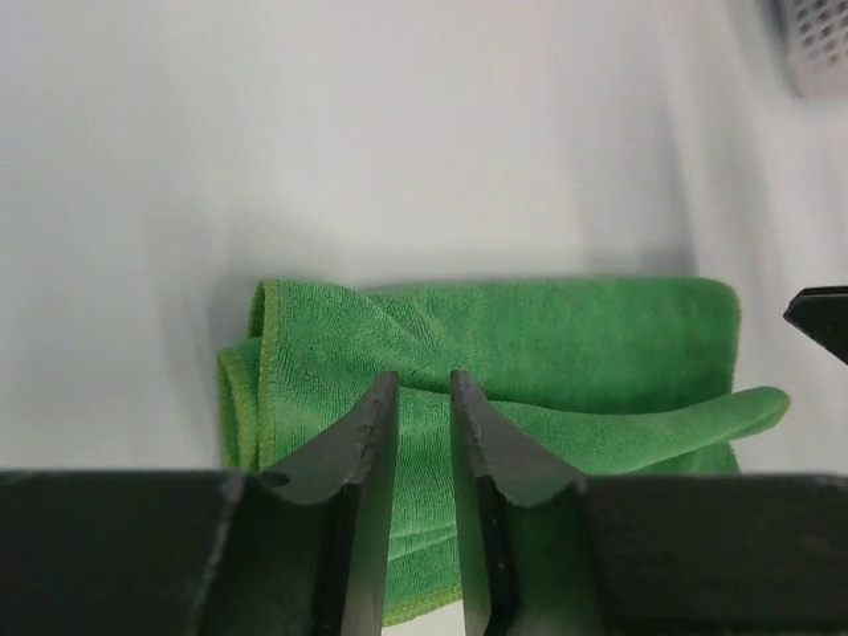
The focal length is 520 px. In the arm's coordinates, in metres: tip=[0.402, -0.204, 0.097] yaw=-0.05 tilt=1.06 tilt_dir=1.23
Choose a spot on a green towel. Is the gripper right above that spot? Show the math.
Green towel: at (611, 370)
Spot straight below the gripper: (352, 379)
Gap right in the image ≈ 0.151 m
Gap up in the image ≈ 0.003 m
Image right, in the arm's axes = (cos(yaw), sin(yaw)) = (cos(-0.05), sin(-0.05)) = (0.999, -0.050)
Image up, in the arm's axes = (-sin(yaw), cos(yaw)) = (0.050, 0.999)
Move = gap right × image right + gap up × image up = 0.151 × (0.999, -0.050) + 0.003 × (0.050, 0.999) = (0.151, -0.005) m
Goal = tip + move = (0.402, -0.204) + (0.151, -0.005) = (0.553, -0.209) m
Distance to move = √(0.151² + (-0.005)²) = 0.151 m
Lined up (within 0.02 m)? 0.151 ≥ 0.02, so no
